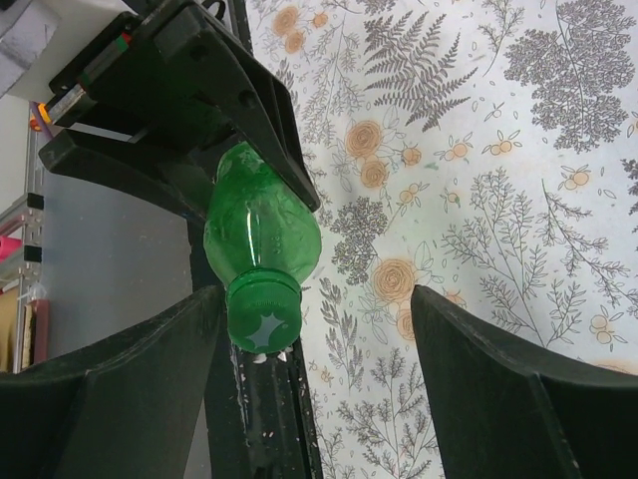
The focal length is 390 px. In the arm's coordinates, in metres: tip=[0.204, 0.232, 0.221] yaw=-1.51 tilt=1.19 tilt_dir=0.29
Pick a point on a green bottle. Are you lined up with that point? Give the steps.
Green bottle: pixel (262, 235)
Where the gripper would land if it went straight down: (444, 322)
Offset right in the image ≈ -0.031 m
Offset up in the image ≈ 0.030 m
Image right, in the arm's axes = (cos(yaw), sin(yaw)) = (cos(-1.51), sin(-1.51)) = (0.061, -0.998)
Image up, in the arm's axes = (-sin(yaw), cos(yaw)) = (0.998, 0.061)
Move = offset right × image right + offset up × image up = -0.031 × (0.061, -0.998) + 0.030 × (0.998, 0.061) = (0.028, 0.033) m
Goal = tip + move = (0.204, 0.232) + (0.028, 0.033) = (0.232, 0.265) m
Distance to move = √(0.028² + 0.033²) = 0.043 m
Lined up (within 0.02 m)? 0.043 ≥ 0.02, so no
